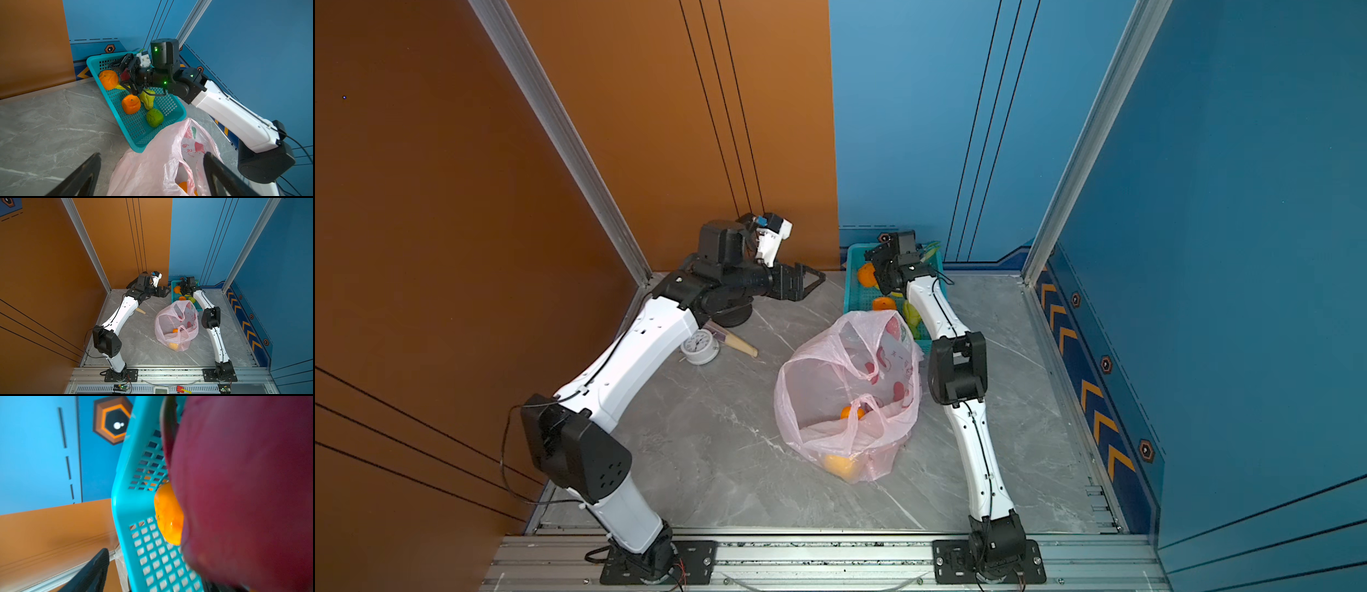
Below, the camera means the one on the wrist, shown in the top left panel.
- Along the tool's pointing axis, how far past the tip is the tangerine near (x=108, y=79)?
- 33.9 centimeters
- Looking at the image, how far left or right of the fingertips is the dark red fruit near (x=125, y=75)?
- 8.0 centimeters left
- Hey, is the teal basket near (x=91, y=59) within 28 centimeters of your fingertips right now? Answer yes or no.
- No
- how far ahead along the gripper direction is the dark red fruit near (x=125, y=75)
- 26.3 centimeters
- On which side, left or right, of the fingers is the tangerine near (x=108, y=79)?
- Left
